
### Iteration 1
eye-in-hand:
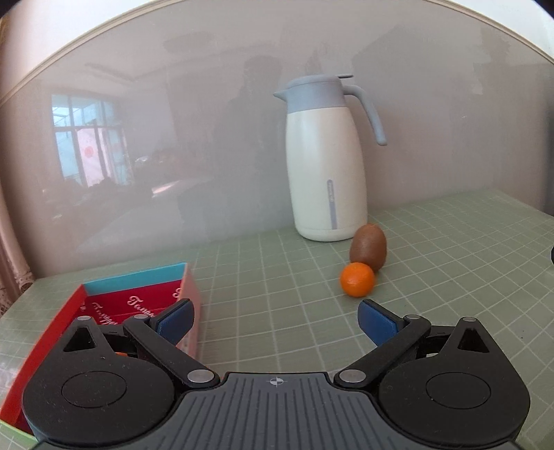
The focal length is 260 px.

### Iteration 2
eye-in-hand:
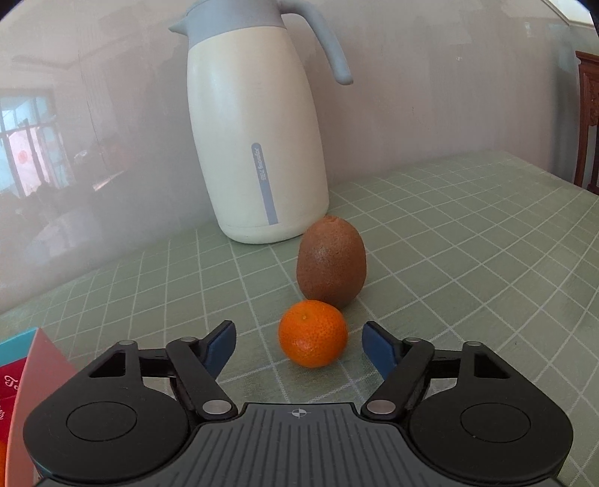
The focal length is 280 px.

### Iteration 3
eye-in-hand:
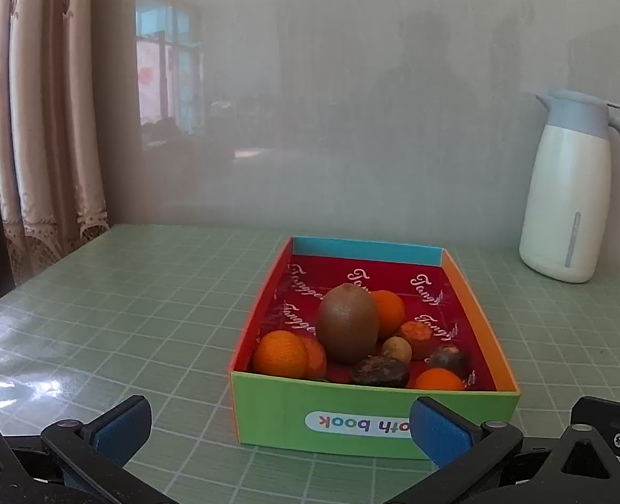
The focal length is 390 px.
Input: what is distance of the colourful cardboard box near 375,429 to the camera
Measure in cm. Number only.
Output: 20.1
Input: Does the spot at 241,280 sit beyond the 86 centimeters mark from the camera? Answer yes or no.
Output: no
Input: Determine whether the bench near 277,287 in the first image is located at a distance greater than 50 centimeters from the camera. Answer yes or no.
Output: no
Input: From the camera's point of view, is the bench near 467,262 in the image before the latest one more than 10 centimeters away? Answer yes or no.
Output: yes
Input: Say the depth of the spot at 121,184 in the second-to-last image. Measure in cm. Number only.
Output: 30.2
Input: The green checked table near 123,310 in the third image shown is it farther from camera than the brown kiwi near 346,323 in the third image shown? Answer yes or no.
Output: yes
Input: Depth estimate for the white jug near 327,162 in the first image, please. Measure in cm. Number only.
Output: 36.2
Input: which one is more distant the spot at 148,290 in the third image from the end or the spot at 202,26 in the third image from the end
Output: spot at 202,26 in the third image from the end
